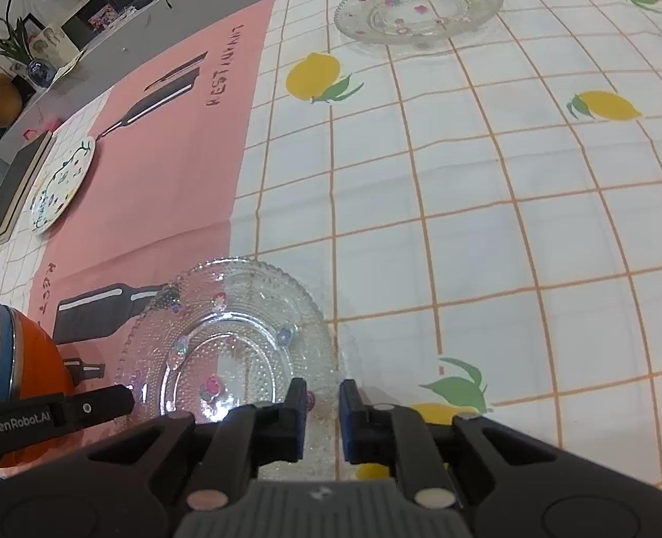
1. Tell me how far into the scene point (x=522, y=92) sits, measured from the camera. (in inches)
around 8.2 inches
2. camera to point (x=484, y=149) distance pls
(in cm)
around 20.2 centimetres
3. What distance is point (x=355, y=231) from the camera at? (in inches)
around 8.3 inches
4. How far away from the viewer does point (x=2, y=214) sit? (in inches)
around 18.4 inches
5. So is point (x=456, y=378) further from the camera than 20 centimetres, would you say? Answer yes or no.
no
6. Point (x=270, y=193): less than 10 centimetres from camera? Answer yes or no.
no
